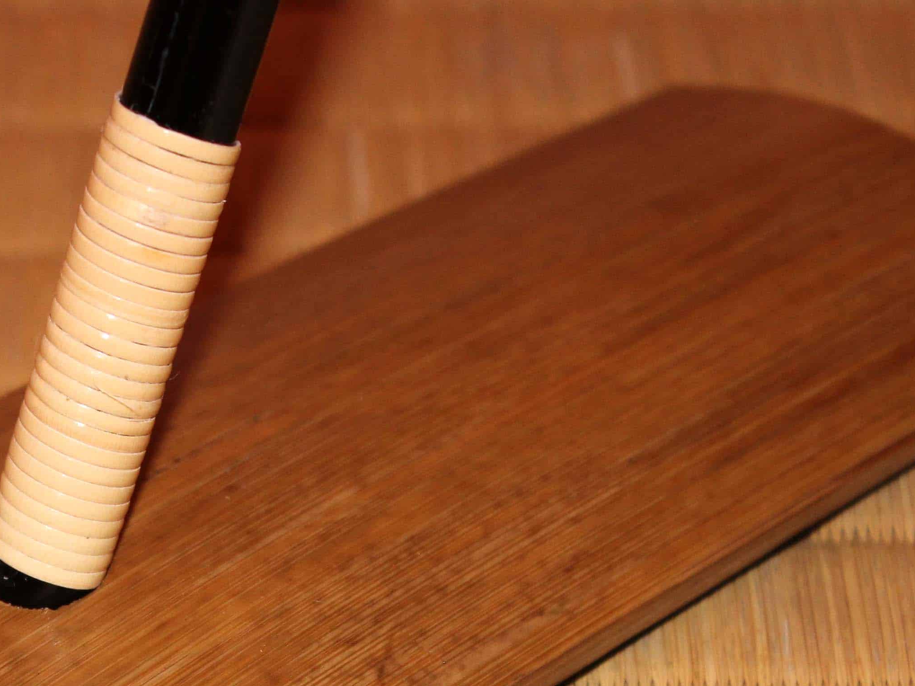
Camera distance of the cream colored wrapping at (109, 348)?
About 16.7 cm.

To pick up the cream colored wrapping at (109, 348), how wide is it across?
About 0.8 cm.

Looking at this picture, how long is the cream colored wrapping at (109, 348)?
About 2.7 cm.

